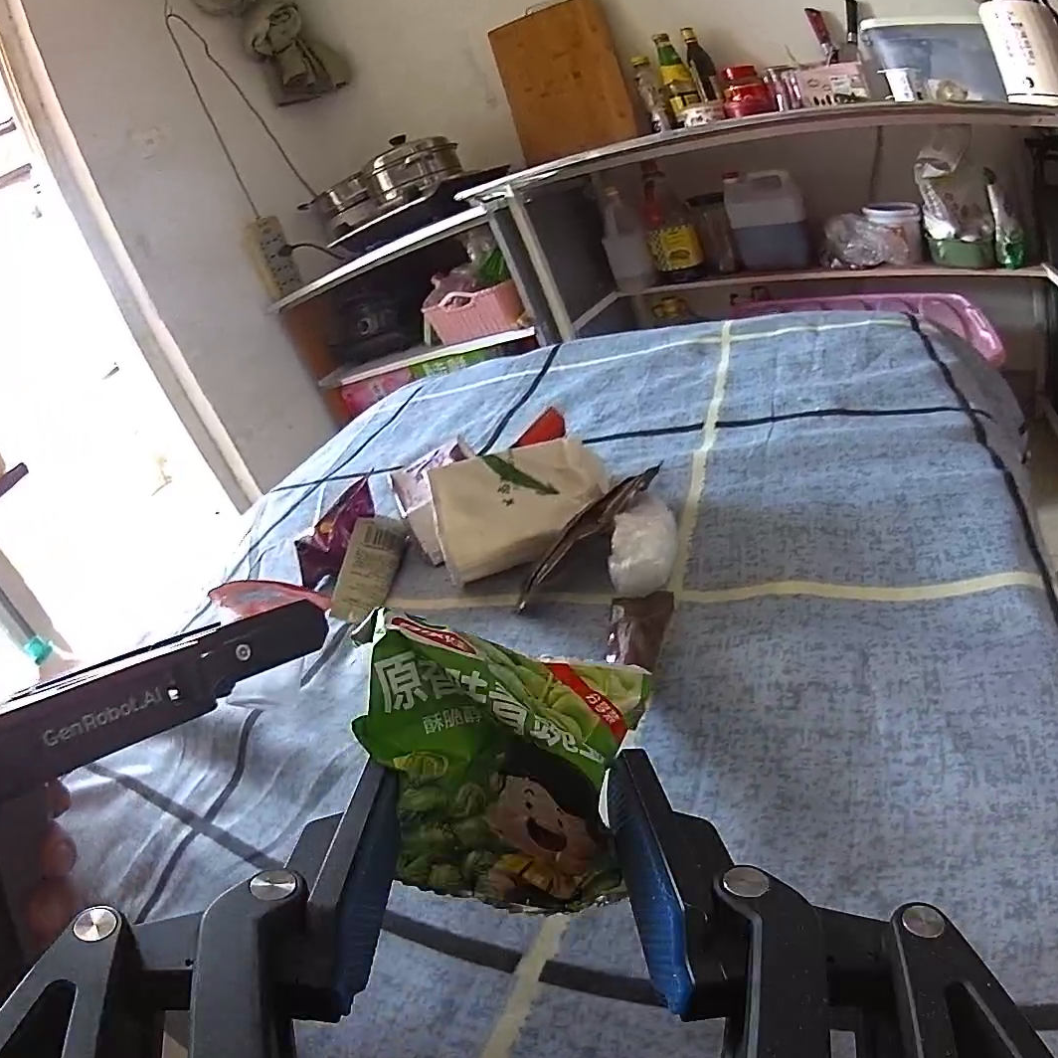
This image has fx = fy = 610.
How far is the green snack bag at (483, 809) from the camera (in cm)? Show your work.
True size: about 5.2 cm
Edge pixels: (472, 897), (506, 647)
Size in the image = sqrt((506 - 472)^2 + (897 - 647)^2) = 252 px
Distance from the camera = focal length * true size / size in the image = 610 * 5.2 / 252 = 12.6 cm
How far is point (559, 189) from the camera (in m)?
1.100
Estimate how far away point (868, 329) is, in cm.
36.7
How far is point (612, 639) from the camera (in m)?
0.238
